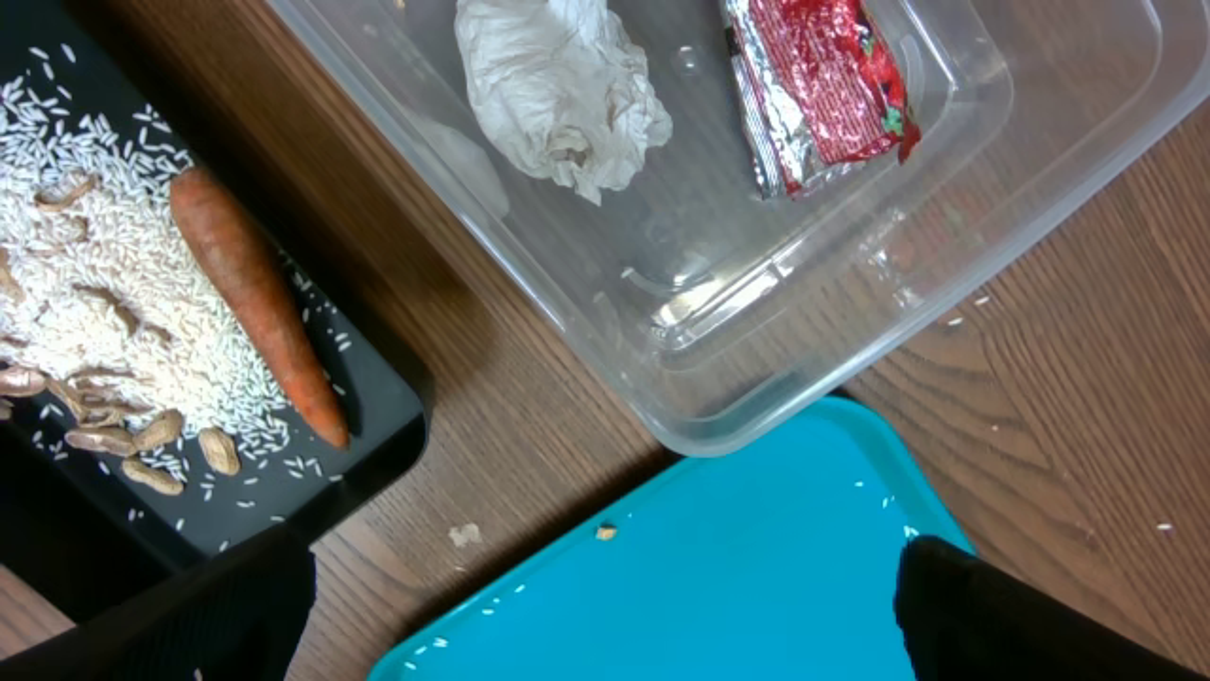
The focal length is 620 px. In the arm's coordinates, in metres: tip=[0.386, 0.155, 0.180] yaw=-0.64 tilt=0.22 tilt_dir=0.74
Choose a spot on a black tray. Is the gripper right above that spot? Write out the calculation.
Black tray: at (95, 541)
Spot straight below the gripper: (589, 323)
Gap right in the image ≈ -0.229 m
Gap up in the image ≈ -0.102 m
Image right, in the arm's axes = (cos(yaw), sin(yaw)) = (cos(-0.64), sin(-0.64)) = (0.802, -0.597)
Image up, in the arm's axes = (-sin(yaw), cos(yaw)) = (0.597, 0.802)
Move = gap right * image right + gap up * image up = -0.229 * (0.802, -0.597) + (-0.102) * (0.597, 0.802) = (-0.245, 0.055) m
Goal = tip + move = (0.386, 0.155) + (-0.245, 0.055) = (0.141, 0.210) m
Distance to move = sqrt((-0.245)^2 + 0.055^2) = 0.251 m
Lined up (within 0.02 m)? 0.251 >= 0.02, so no
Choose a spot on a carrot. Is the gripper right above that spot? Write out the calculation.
Carrot: at (233, 254)
Spot straight below the gripper: (589, 323)
Gap right in the image ≈ -0.137 m
Gap up in the image ≈ 0.032 m
Image right, in the arm's axes = (cos(yaw), sin(yaw)) = (cos(-0.64), sin(-0.64)) = (0.802, -0.597)
Image up, in the arm's axes = (-sin(yaw), cos(yaw)) = (0.597, 0.802)
Move = gap right * image right + gap up * image up = -0.137 * (0.802, -0.597) + 0.032 * (0.597, 0.802) = (-0.091, 0.107) m
Goal = tip + move = (0.386, 0.155) + (-0.091, 0.107) = (0.295, 0.262) m
Distance to move = sqrt((-0.091)^2 + 0.107^2) = 0.140 m
Lined up (within 0.02 m)? 0.140 >= 0.02, so no
